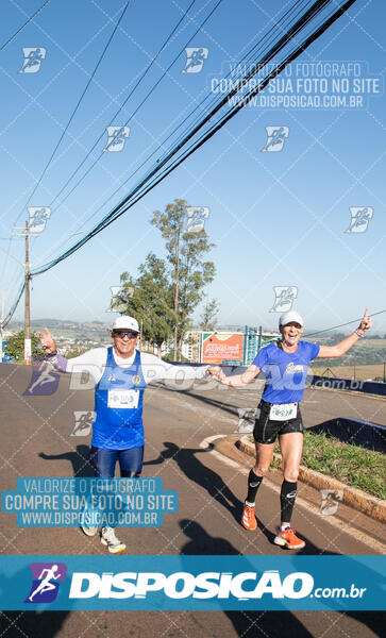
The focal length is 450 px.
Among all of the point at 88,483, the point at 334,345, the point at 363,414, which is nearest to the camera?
the point at 334,345

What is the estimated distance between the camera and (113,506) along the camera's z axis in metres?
4.79

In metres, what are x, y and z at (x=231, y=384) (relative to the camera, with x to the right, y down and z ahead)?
(0.40, 0.68, 4.72)

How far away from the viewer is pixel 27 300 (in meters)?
33.6

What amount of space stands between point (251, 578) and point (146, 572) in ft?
2.80

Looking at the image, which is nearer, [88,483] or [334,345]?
[334,345]

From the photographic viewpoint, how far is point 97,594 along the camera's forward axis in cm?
346

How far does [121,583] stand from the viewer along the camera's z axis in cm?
357

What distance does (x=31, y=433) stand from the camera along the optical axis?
29.7 ft

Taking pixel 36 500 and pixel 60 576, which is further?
pixel 36 500

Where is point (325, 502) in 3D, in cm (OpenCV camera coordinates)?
(159, 219, 541)

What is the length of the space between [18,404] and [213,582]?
10787 millimetres

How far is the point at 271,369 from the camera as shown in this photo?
4.51 m

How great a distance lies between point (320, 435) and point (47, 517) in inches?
197

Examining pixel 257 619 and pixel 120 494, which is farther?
pixel 120 494

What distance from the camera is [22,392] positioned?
15797mm

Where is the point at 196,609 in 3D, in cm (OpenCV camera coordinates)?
(2, 212, 330)

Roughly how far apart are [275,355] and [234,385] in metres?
0.53

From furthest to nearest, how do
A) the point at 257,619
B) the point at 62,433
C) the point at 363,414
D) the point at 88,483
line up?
the point at 363,414 > the point at 62,433 > the point at 88,483 > the point at 257,619

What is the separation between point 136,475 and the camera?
4176 millimetres

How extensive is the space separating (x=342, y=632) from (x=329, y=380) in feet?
68.8

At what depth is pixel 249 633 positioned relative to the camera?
302 cm

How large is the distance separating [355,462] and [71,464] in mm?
4121
